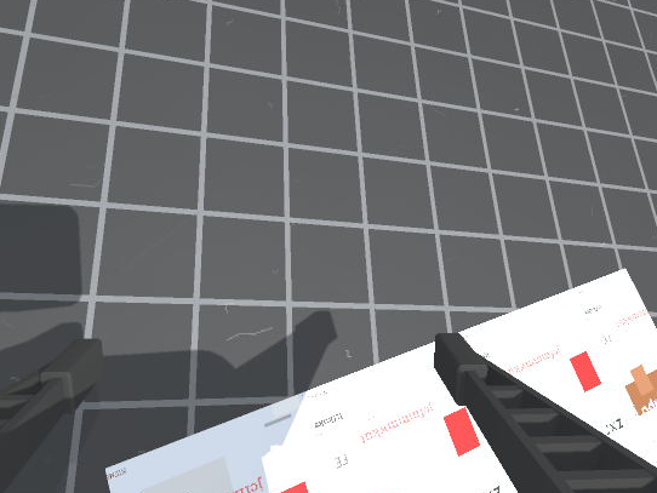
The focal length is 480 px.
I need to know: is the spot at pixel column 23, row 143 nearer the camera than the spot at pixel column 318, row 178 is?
Yes.
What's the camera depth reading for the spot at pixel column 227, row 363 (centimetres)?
14.4 cm.
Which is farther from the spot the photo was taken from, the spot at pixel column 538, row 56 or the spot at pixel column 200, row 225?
The spot at pixel column 538, row 56.
